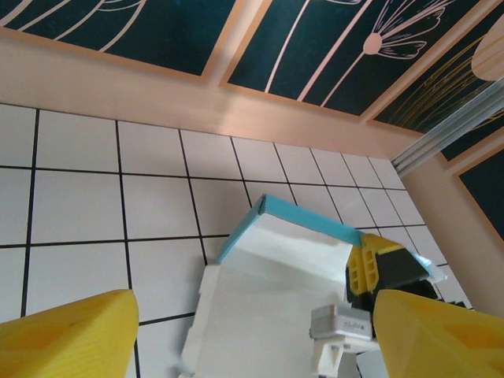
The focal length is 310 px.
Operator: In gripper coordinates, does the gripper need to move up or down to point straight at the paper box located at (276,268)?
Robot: down
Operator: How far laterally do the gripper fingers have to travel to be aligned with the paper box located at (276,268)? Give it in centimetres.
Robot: right 3
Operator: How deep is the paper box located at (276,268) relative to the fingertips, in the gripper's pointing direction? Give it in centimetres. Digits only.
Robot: 29
